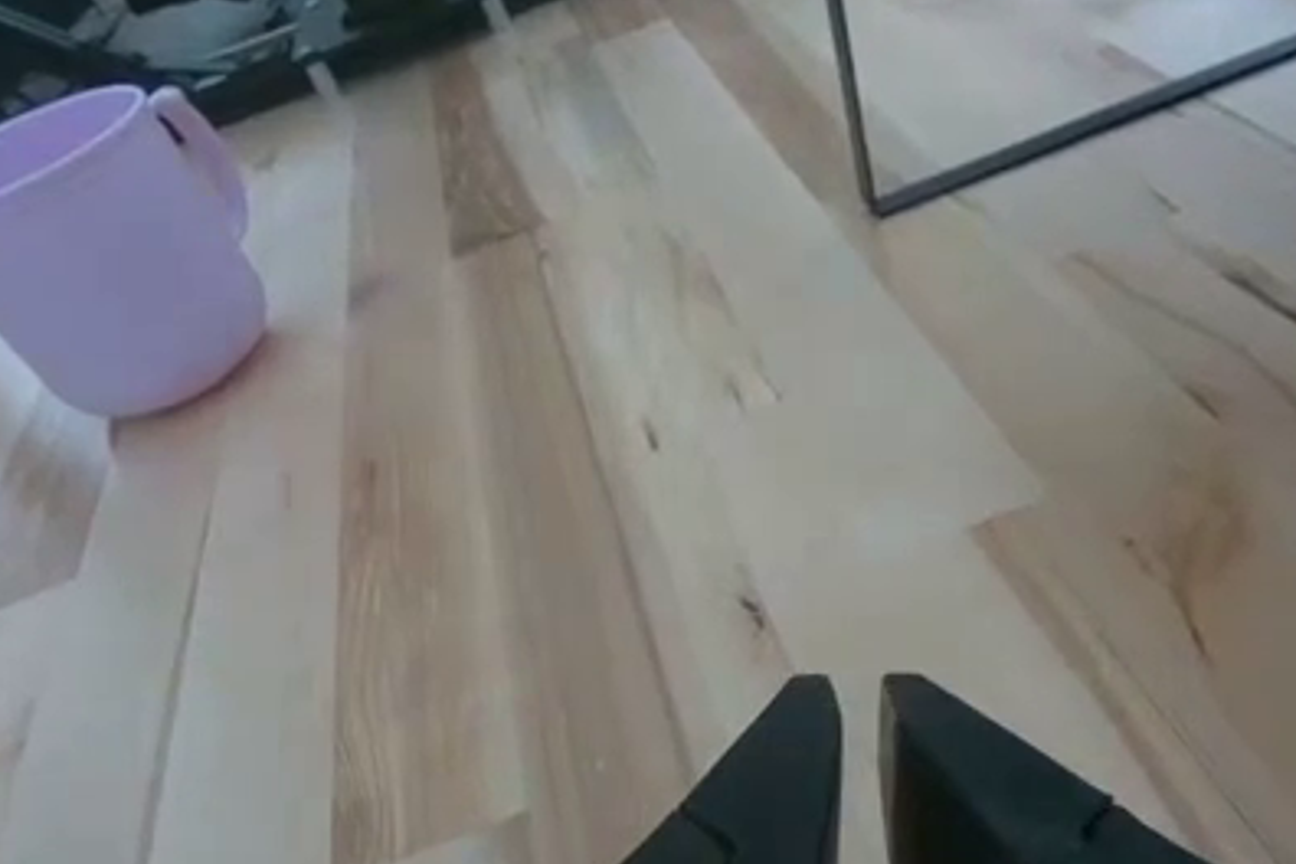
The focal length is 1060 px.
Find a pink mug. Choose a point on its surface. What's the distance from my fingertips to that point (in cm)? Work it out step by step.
Where the fingertips would meet: pixel (856, 710), depth ≈ 10.9 cm
Pink mug: pixel (76, 214), depth ≈ 33.0 cm
Forward = object depth - fingertip depth = 33.0 - 10.9 = 22.1 cm
Right of the fingertips ≈ -22.3 cm
Down from the fingertips ≈ -11.8 cm
Straight-line distance = √(forward² + right² + down²) = √(22.1² + (-22.3)² + (-11.8)²) = 33.5 cm
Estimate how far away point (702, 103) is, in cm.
46.1
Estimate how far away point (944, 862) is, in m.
0.088
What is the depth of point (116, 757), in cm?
26.3
